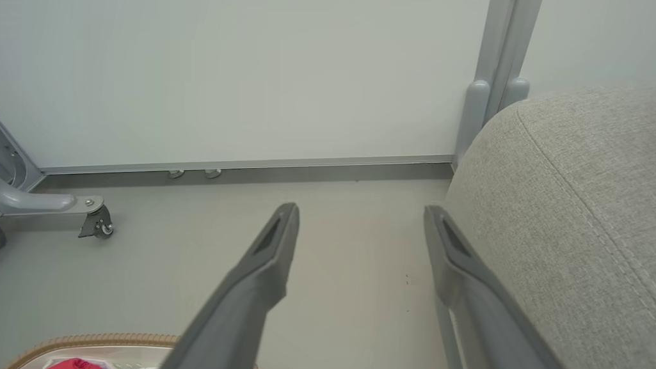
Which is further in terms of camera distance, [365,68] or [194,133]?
[194,133]

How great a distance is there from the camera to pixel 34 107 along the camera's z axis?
0.706 meters

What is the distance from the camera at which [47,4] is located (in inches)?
22.57

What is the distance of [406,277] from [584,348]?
1.357ft

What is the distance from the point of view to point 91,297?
0.600 m

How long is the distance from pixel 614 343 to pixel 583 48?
0.590m

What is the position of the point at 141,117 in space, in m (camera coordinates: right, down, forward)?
(-0.391, -0.141, 0.696)

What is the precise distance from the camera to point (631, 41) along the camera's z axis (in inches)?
20.15

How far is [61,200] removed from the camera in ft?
2.284

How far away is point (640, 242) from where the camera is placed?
0.517 feet

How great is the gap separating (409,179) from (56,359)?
27.45 inches

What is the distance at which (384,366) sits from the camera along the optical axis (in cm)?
44.4

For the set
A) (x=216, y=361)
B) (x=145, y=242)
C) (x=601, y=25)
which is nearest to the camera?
(x=216, y=361)

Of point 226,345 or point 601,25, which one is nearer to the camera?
point 226,345

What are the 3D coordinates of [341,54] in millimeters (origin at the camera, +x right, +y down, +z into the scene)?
(26, -231, 579)

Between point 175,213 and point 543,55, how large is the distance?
2.720 feet

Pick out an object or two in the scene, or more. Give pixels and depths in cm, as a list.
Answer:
- seat (611,214): 17.8 cm
- caster (93,218): 69.7 cm
- grey post (496,85): 58.5 cm

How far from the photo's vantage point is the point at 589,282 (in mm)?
166
